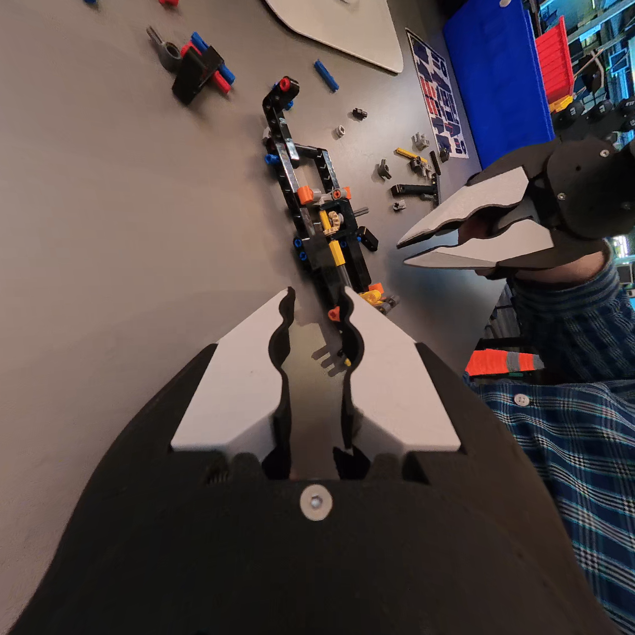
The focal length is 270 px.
Estimate how far point (148,92) lies from point (464,144) in the physical scene. Report lengths in mm.

around 514 mm

Is point (1,92) more than 36 mm from where the picture was taken?

yes

From the camera's viewpoint, is point (293,14) closer in than point (148,92)?

no

What's the length of the vector from point (1,92) to point (144,177), in mm?

around 43 mm

